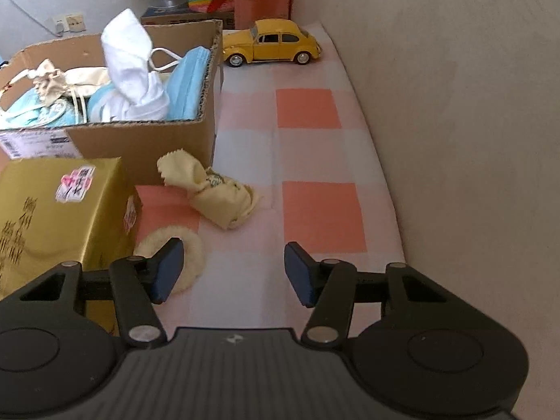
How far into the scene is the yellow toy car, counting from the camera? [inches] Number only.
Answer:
11.8
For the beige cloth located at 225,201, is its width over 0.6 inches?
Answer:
yes
